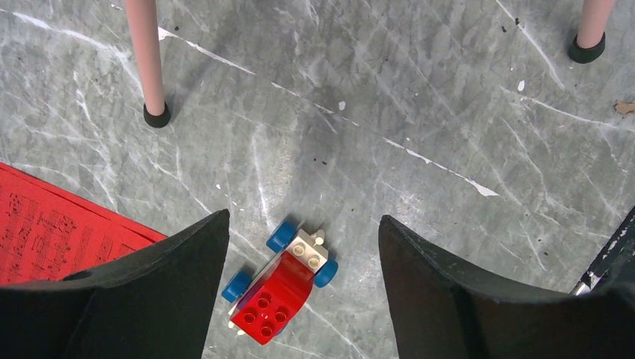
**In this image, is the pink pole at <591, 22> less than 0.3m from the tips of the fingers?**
yes

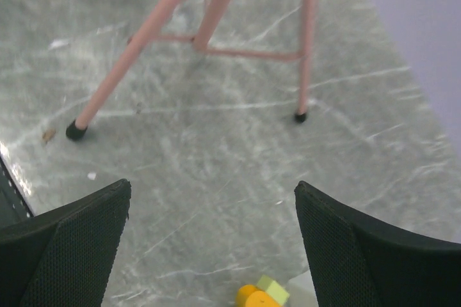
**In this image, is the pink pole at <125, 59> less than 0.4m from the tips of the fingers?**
yes

